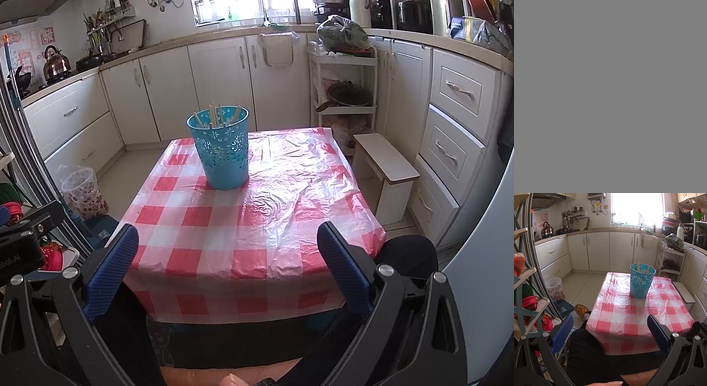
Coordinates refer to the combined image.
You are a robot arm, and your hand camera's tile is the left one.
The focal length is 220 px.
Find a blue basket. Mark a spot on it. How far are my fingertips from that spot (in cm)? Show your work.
Where the fingertips would meet: pixel (230, 224), depth ≈ 12.9 cm
Blue basket: pixel (221, 154), depth ≈ 44.4 cm
Ahead = object depth − fingertip depth = 44.4 − 12.9 = 31.5 cm
Right of the fingertips ≈ -1.5 cm
Down from the fingertips ≈ -5.6 cm
Distance = √(ahead² + right² + down²) = √(31.5² + (-1.5)² + (-5.6)²) = 32.0 cm
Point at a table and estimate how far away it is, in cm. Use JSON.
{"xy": [264, 218], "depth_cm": 40.7}
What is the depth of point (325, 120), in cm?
115.4
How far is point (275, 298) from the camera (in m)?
0.320
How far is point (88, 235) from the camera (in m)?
0.777
